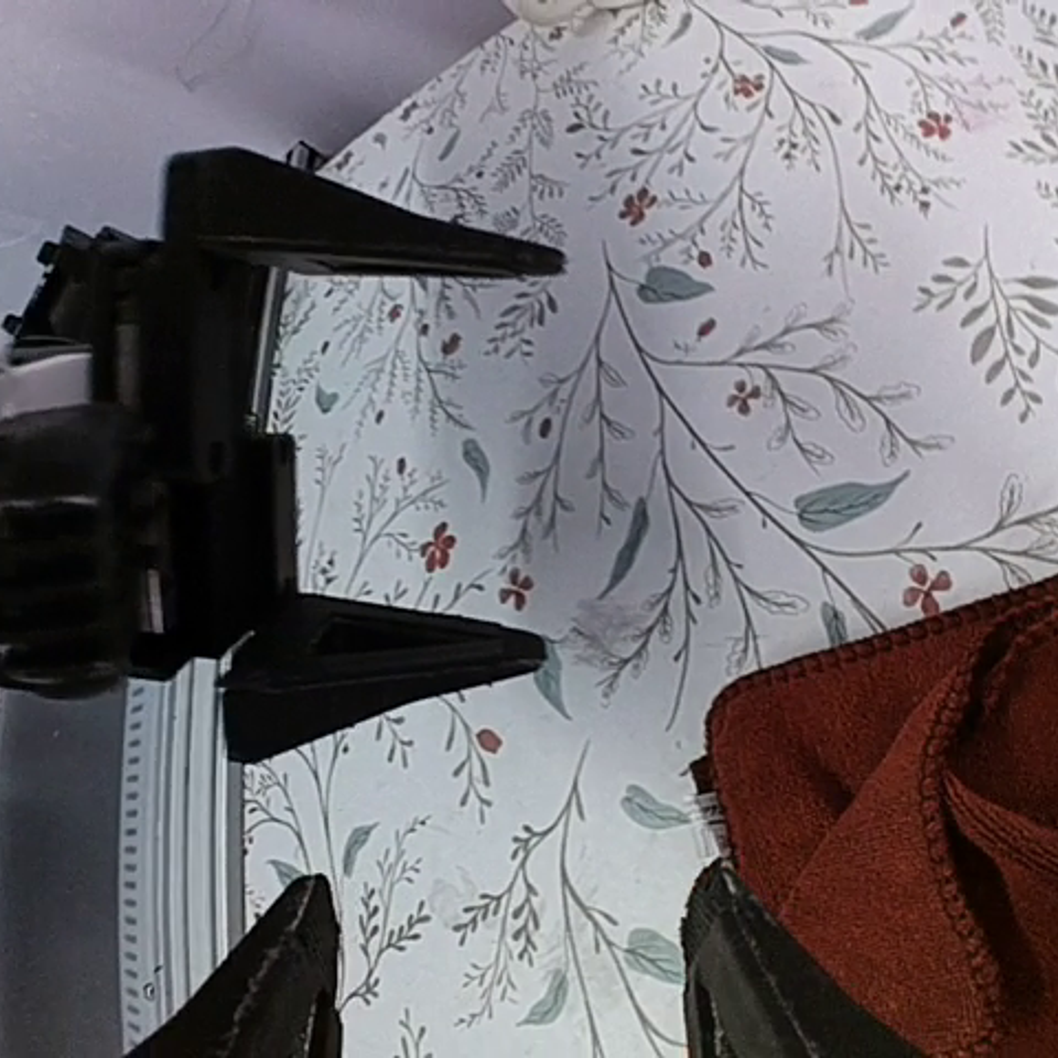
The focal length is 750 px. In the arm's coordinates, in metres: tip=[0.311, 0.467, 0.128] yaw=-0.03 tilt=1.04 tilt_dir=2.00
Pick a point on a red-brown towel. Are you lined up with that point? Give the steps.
Red-brown towel: at (962, 794)
Spot straight below the gripper: (762, 867)
Error right in the picture ≈ 0.054 m
Error up in the picture ≈ 0.010 m
Picture right, in the arm's axes = (cos(yaw), sin(yaw)) = (cos(-0.03), sin(-0.03)) = (1.000, -0.030)
Picture up, in the arm's axes = (-sin(yaw), cos(yaw)) = (0.030, 1.000)
Move = error right × picture right + error up × picture up = 0.054 × (1.000, -0.030) + 0.010 × (0.030, 1.000) = (0.054, 0.008) m
Goal = tip + move = (0.311, 0.467) + (0.054, 0.008) = (0.365, 0.475) m
Distance to move = √(0.054² + 0.008²) = 0.055 m
Lined up (within 0.02 m)? 0.055 ≥ 0.02, so no
